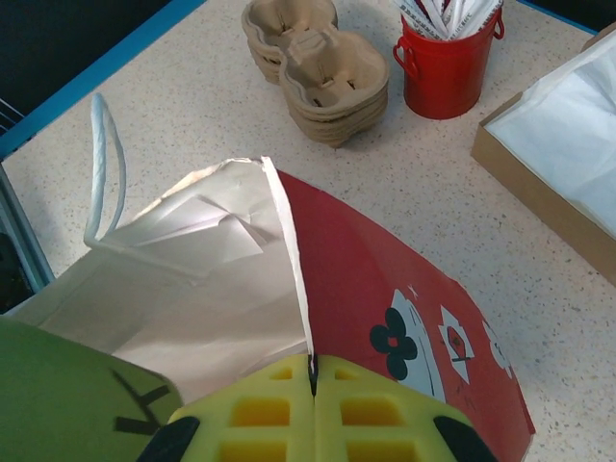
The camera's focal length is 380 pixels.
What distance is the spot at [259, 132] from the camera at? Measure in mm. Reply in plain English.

Maybe 510 millimeters.

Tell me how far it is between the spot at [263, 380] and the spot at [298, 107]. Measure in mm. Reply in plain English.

Looks like 357 millimeters.

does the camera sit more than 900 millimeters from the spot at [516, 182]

no

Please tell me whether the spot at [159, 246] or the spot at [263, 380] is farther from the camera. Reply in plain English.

Farther: the spot at [159, 246]

